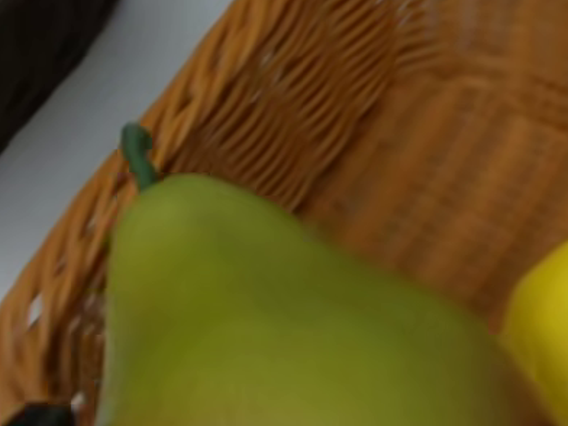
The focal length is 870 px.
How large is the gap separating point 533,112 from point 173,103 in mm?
119

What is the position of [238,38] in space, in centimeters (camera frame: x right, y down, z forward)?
(-1.1, -4.3, 21.8)

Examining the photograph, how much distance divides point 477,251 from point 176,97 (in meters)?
0.102

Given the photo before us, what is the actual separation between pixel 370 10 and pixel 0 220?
0.133 metres

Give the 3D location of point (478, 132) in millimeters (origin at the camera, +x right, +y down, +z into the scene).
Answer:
(61, -25, 271)

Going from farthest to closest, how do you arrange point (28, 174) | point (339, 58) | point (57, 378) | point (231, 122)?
point (28, 174)
point (339, 58)
point (231, 122)
point (57, 378)

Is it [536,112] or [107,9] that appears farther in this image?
[107,9]

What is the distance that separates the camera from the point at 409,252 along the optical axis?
0.258m

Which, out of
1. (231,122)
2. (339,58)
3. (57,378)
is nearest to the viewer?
(57,378)

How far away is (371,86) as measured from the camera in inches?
10.62

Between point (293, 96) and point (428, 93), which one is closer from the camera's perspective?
point (293, 96)

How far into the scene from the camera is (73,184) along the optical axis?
283 millimetres

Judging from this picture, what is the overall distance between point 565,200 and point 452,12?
66mm

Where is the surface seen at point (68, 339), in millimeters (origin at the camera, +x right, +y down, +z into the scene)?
(-49, 29, 199)

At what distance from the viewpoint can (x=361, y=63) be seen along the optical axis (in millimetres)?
261

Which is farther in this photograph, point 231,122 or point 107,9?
point 107,9

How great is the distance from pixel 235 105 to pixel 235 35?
0.017 m

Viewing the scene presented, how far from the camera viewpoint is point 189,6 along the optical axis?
304 mm

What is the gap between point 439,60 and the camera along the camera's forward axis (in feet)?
0.900

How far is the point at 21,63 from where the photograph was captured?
0.818 ft

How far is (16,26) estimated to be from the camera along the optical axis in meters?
0.231

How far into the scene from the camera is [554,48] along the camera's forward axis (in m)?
0.254

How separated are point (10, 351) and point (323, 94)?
0.370 ft
